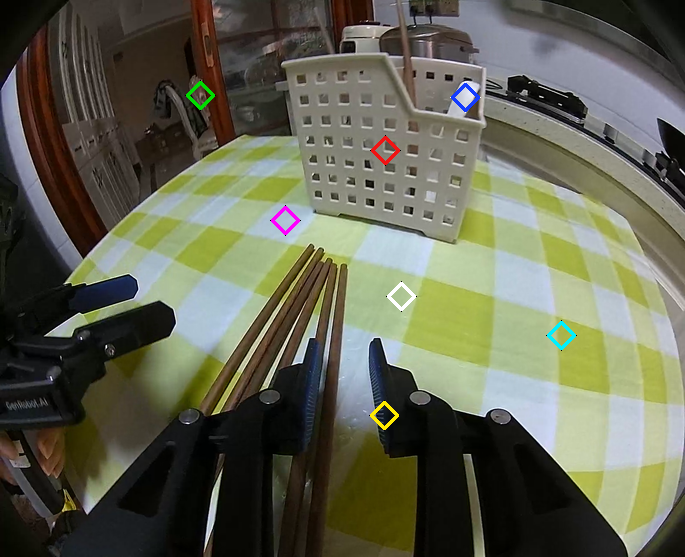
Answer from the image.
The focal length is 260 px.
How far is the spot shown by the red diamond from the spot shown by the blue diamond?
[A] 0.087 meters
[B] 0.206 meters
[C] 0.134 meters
A
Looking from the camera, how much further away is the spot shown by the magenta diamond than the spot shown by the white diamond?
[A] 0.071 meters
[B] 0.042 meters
A
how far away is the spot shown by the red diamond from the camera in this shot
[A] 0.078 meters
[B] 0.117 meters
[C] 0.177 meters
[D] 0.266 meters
C
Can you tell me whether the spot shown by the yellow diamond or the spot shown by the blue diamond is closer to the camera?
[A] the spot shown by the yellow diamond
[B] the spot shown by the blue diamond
A
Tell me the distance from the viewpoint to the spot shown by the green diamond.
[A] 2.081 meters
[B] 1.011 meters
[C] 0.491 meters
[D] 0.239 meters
A
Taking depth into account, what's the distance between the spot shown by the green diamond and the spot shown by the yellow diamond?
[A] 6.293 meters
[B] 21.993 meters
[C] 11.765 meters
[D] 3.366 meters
D
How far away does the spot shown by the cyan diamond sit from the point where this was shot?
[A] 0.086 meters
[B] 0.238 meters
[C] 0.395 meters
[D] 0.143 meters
D
